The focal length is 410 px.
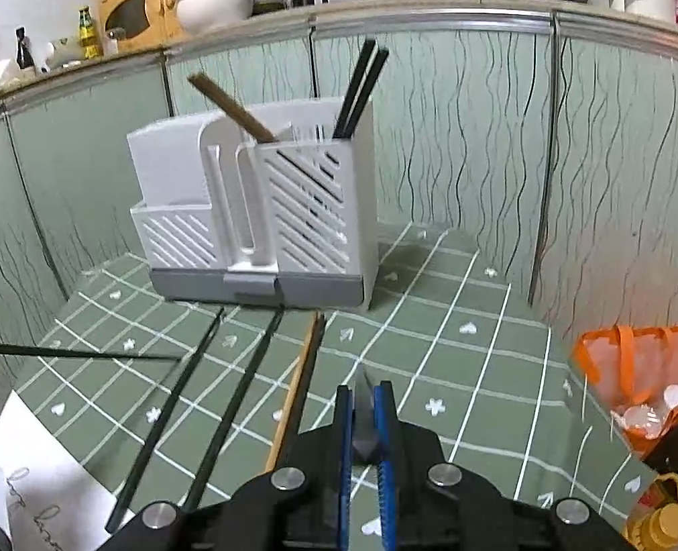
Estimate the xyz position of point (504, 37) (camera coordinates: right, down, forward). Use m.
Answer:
(0.260, -0.390, 0.547)

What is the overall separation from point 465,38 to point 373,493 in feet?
2.18

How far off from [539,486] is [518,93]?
59.5 centimetres

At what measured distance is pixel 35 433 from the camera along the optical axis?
0.28 m

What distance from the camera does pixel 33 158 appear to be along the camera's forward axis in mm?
669

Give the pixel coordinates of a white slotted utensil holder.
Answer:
[256, 220]

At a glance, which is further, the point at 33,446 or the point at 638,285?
the point at 638,285

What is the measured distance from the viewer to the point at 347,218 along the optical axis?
335mm

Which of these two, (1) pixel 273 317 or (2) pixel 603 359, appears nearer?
(1) pixel 273 317

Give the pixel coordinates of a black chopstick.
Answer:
(80, 354)

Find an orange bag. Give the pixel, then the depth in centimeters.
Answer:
(638,368), 52.8 centimeters

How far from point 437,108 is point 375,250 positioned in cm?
39.6

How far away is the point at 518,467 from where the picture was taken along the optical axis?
226 millimetres

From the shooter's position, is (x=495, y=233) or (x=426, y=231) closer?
(x=426, y=231)

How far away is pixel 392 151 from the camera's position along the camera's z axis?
75.7cm

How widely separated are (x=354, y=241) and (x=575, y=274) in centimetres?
53.2

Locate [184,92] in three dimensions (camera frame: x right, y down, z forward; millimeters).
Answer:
(-395, -466, 925)

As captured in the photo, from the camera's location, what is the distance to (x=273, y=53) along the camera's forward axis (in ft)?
2.50

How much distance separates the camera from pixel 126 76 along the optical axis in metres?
0.82

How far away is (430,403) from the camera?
0.936 feet
